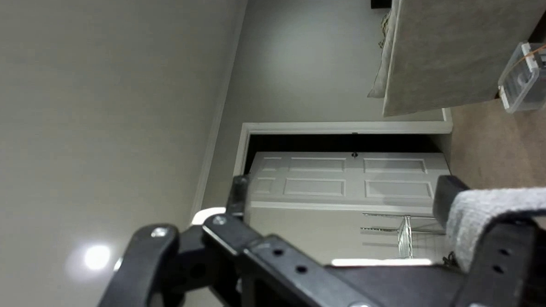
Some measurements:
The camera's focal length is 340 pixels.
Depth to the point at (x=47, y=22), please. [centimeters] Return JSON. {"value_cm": 168.9}
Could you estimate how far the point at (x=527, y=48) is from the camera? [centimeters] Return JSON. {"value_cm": 164.2}
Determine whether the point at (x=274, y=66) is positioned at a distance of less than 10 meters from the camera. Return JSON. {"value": true}
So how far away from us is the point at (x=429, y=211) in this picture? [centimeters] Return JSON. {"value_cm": 290.2}
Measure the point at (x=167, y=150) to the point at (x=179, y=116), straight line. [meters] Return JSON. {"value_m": 0.356}
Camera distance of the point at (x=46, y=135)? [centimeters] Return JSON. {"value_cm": 169.3}
